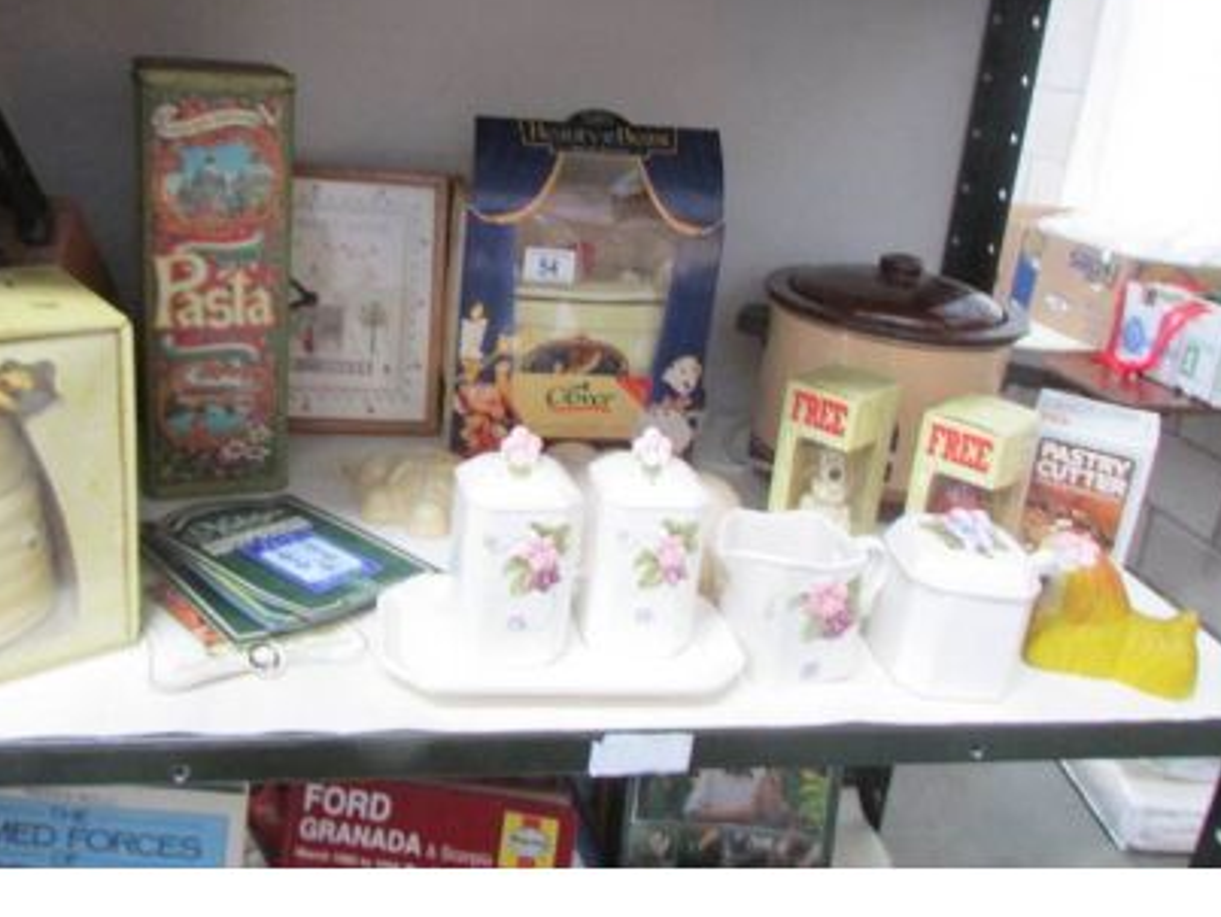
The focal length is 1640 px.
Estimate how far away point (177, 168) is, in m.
1.105
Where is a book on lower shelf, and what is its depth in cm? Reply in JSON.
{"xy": [71, 827], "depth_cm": 115.7}
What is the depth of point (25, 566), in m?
0.995
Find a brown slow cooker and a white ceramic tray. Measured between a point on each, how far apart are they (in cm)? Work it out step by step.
Brown slow cooker: at (879, 341), depth ≈ 121.2 cm
White ceramic tray: at (572, 675), depth ≈ 103.1 cm
Offset across the image ≈ 31.2 cm
Depth offset = 121.2 − 103.1 = 18.1 cm
Distance = √(offset across the image² + depth offset²) = √(31.2² + 18.1²) = 36.1 cm
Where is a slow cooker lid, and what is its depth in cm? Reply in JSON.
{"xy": [897, 302], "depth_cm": 123.2}
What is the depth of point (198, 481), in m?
1.186
